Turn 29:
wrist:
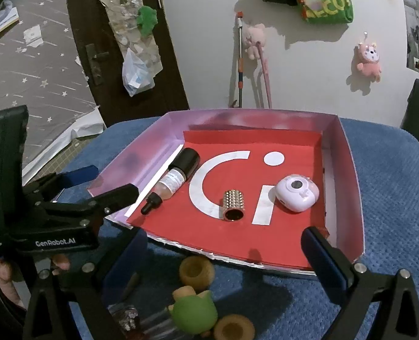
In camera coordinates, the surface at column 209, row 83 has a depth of 1.41 m.
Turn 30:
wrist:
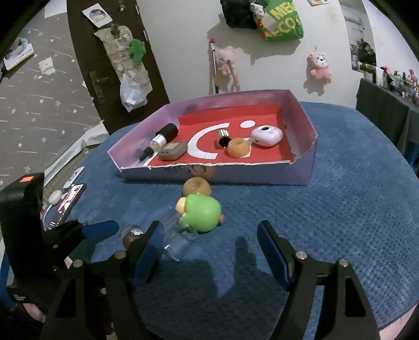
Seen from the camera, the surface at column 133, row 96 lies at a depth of 0.94 m.
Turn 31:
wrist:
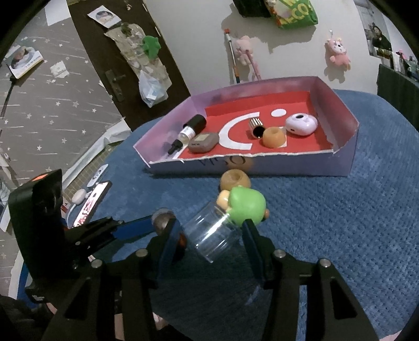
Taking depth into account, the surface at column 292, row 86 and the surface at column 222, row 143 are 0.20 m apart.
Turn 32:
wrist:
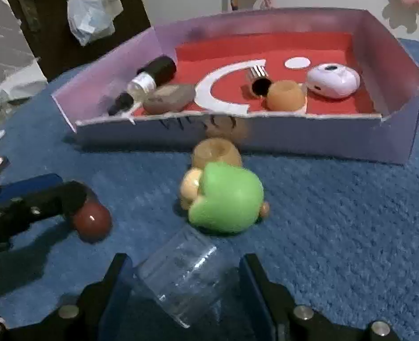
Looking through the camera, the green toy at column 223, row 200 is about 0.14 m away.
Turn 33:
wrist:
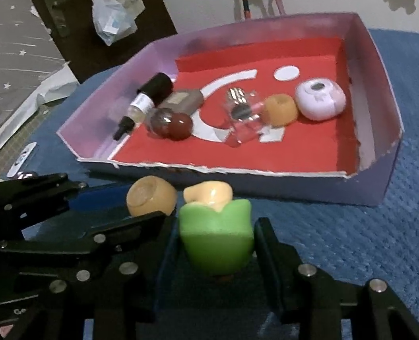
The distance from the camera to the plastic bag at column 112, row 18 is 0.91 m.
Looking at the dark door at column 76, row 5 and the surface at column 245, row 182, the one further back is the dark door at column 76, row 5.
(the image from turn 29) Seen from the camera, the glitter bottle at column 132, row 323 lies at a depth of 0.12 m.
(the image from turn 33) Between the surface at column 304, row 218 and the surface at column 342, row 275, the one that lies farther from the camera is the surface at column 304, row 218.
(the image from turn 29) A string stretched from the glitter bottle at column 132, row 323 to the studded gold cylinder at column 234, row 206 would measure 0.17 m.
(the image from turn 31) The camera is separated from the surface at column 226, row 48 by 0.99 m.
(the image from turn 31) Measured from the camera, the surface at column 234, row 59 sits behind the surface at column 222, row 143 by 0.73 m.
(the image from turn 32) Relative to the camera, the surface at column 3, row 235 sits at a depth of 0.10 m.
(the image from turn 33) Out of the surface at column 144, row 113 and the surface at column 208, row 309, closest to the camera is the surface at column 208, row 309.
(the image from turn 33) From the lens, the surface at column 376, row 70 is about 0.14 m away.
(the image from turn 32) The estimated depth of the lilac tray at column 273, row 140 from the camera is 0.19 m.
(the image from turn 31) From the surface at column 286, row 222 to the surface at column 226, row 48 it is 1.43 m.
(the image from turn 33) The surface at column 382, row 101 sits 0.13 m from the camera.
